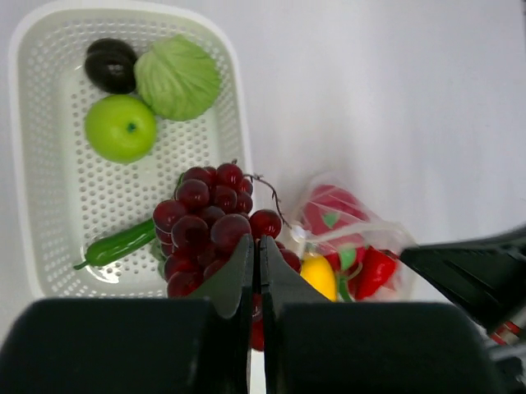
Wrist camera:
Operator: How far is the green chili near (119, 244) from the cabbage near (177, 78)?
Robot: around 0.209 m
Operator: Check whether the green apple near (120, 128) measures more than 0.031 m from side to side. (yes/no)
Robot: yes
Operator: distance from camera to the green apple near (120, 128)?
Robot: around 0.349 m
